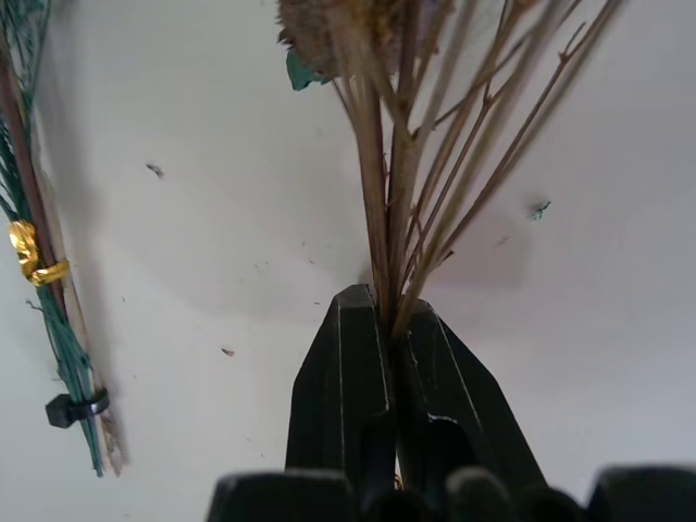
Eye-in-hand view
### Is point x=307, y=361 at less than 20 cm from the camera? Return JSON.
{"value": true}

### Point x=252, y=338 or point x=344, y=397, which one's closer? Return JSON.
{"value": "point x=344, y=397"}

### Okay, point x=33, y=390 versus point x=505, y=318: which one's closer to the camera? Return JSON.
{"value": "point x=505, y=318"}

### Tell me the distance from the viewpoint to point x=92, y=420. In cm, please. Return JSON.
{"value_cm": 13.5}

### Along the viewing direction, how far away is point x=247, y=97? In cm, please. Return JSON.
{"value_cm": 10.3}

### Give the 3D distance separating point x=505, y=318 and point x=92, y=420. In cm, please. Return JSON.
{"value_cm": 12.9}

